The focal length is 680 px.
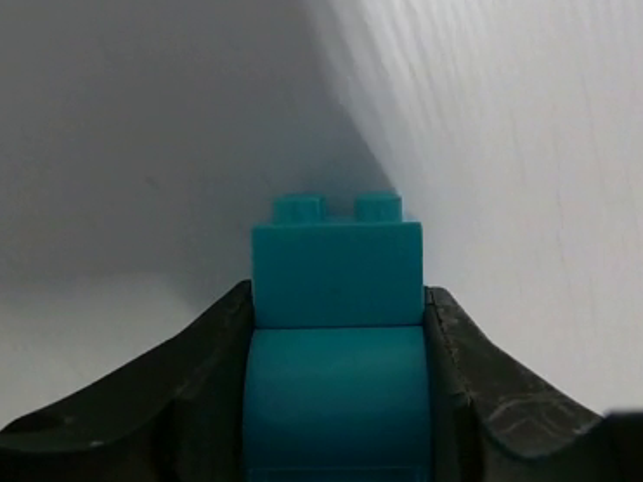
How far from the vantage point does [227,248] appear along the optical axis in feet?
0.519

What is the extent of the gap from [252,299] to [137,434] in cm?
6.3

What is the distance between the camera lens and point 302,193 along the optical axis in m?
0.153

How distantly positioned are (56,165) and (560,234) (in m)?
0.122

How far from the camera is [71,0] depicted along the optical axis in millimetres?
121

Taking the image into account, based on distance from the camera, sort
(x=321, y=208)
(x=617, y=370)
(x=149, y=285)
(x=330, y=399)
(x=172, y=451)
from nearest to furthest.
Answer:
(x=172, y=451) < (x=330, y=399) < (x=321, y=208) < (x=149, y=285) < (x=617, y=370)

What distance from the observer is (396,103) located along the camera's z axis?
0.144 meters

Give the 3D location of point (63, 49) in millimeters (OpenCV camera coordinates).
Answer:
(-47, -35, 126)

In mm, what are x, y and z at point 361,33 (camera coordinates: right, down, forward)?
(8, -41, 134)

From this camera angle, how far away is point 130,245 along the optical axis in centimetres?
15.3

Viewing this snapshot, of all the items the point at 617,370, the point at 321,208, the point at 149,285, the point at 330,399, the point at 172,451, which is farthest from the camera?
the point at 617,370

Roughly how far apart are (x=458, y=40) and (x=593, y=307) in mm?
97

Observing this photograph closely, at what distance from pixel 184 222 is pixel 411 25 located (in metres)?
0.064

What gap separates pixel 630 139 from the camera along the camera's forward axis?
0.161 metres

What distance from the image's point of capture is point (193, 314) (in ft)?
0.550

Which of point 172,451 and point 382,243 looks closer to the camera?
point 172,451

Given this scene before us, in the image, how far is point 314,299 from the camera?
0.402 feet

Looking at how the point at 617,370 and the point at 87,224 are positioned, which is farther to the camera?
the point at 617,370

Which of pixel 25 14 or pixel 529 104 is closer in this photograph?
pixel 25 14

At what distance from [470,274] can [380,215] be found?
2.25 inches

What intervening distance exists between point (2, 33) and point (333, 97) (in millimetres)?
62

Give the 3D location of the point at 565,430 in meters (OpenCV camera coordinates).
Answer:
(0.026, 0.020, 0.071)

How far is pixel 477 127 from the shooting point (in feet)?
0.496
